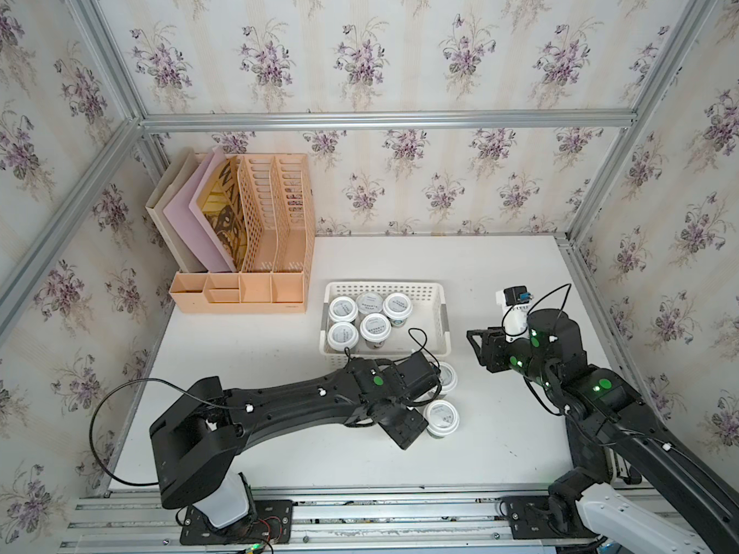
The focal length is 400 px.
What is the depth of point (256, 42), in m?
0.86
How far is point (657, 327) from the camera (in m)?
0.95
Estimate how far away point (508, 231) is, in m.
1.27
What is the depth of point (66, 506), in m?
0.75
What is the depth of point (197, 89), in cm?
93.0
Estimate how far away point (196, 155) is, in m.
1.04
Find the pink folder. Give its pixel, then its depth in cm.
(182, 209), 88.5 cm
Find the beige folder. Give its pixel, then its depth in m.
(183, 166), 0.955 m
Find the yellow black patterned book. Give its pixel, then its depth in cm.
(220, 204), 99.5 cm
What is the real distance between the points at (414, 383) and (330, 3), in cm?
75.9
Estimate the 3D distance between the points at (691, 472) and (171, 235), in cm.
99.3
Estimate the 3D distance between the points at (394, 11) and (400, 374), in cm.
72.5
